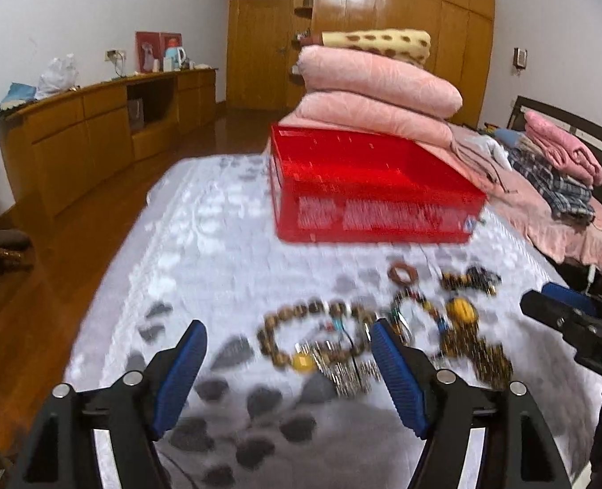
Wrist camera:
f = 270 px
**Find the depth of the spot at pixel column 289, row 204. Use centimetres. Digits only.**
24.0

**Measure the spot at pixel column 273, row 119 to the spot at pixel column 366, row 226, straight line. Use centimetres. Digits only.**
309.2

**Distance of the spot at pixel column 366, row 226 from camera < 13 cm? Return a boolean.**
false

